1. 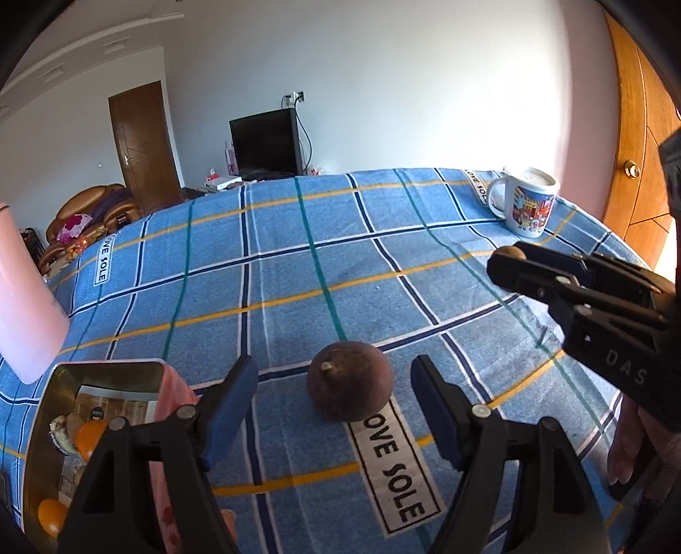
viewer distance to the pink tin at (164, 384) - 119 mm
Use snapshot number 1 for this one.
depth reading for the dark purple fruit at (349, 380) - 131 mm
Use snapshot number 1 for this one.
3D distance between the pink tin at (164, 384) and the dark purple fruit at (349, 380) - 106 mm
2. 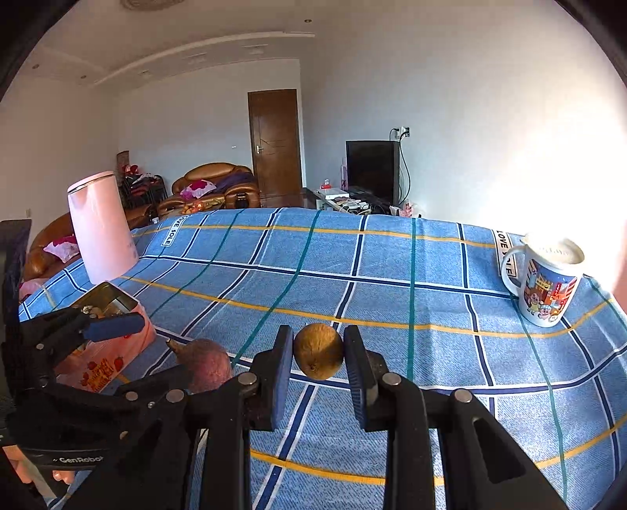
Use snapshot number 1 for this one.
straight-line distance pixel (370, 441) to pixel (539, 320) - 191 mm
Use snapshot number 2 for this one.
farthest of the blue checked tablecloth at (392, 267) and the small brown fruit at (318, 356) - the blue checked tablecloth
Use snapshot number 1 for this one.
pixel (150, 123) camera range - 2595 mm
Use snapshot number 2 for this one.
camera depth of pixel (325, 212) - 394 mm
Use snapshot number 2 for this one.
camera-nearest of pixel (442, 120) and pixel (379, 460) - pixel (379, 460)
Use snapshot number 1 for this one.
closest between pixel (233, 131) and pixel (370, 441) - pixel (370, 441)
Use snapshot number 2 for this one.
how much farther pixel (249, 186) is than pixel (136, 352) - 3014 mm
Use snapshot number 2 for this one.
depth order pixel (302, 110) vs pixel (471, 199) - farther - pixel (302, 110)
